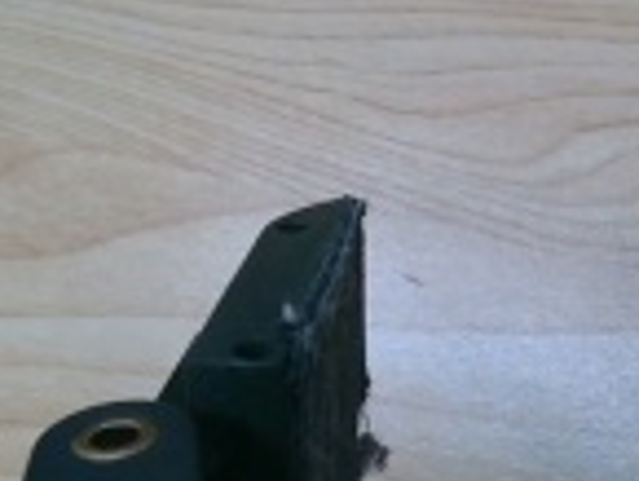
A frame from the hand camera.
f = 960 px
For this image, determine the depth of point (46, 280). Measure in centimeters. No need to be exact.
17 cm
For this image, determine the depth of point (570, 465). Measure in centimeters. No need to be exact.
13 cm
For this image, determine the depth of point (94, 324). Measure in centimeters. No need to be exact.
16 cm
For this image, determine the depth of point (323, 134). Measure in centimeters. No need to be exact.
17 cm
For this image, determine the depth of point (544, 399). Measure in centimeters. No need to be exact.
13 cm
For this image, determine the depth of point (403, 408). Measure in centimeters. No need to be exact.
14 cm
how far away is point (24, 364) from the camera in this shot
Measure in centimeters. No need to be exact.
16 cm
